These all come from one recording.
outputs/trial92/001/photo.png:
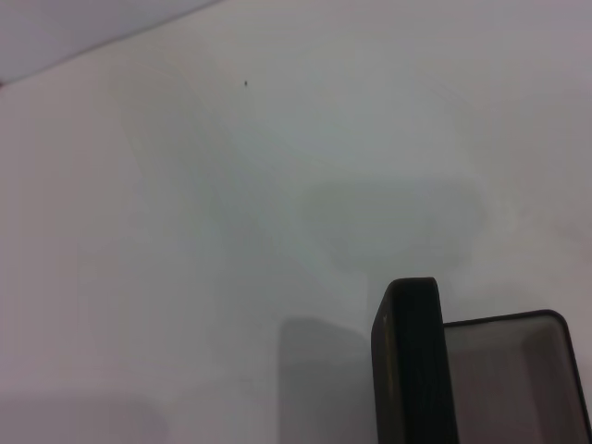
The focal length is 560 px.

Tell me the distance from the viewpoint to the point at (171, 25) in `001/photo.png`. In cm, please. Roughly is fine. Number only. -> 37
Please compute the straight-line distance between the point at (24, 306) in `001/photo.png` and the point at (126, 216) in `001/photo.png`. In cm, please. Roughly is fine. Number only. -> 7
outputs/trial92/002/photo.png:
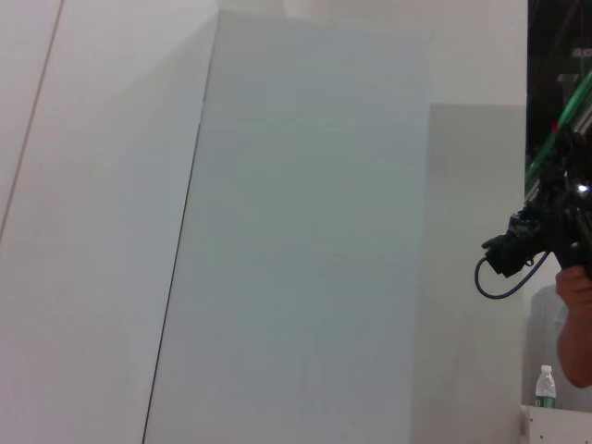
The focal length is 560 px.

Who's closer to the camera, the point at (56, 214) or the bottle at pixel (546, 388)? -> point at (56, 214)
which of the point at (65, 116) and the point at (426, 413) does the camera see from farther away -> point at (426, 413)
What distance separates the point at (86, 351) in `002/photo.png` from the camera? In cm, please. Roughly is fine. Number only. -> 66
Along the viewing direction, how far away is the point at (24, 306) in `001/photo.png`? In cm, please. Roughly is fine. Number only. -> 27
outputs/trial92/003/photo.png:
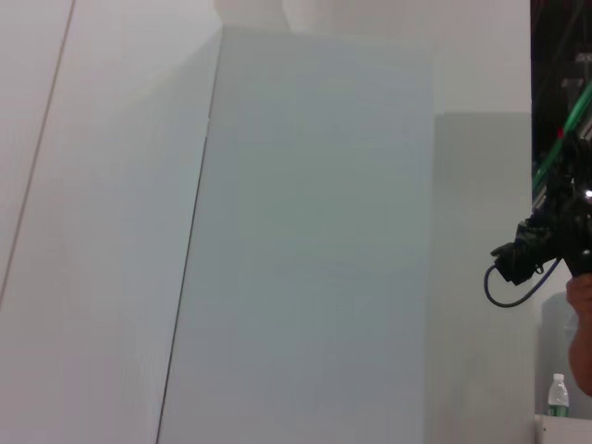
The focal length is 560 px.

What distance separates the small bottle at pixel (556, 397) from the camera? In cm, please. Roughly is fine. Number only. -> 203
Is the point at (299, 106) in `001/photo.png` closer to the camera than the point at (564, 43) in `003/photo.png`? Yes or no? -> yes
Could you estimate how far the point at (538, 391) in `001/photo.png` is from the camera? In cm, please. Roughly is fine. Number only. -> 27
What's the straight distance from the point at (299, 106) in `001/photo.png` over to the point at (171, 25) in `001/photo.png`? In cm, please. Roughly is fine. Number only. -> 10
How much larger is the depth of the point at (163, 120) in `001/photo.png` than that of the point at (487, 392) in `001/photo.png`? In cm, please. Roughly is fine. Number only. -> 6
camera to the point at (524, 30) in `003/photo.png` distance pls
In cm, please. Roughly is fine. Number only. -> 217
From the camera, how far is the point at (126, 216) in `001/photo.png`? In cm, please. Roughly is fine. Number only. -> 30
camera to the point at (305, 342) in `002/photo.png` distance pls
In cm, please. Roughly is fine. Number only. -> 86
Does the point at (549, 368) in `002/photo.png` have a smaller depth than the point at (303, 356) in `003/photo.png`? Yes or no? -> no
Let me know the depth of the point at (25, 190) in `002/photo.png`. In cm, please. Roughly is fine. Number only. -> 54
